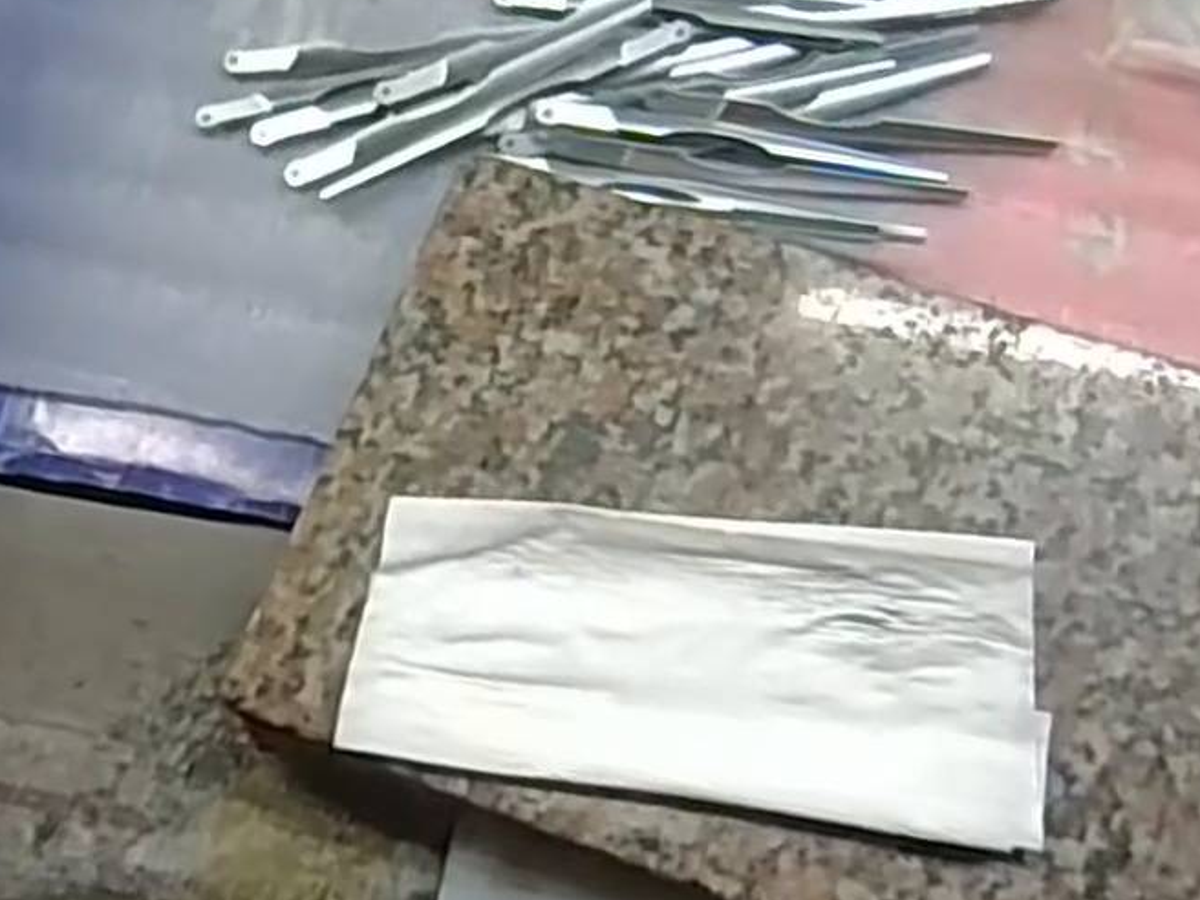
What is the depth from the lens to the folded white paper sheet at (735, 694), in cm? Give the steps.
Edges: (362, 613), (1050, 716)
Actual size across the view: about 13.7 cm
Size in pixels = sqrt((1050 - 362)^2 + (716 - 613)^2) = 696 px
Focal length: about 1360 px
Depth = focal length * actual size / size in pixels = 1360 * 13.7 / 696 = 26.8 cm
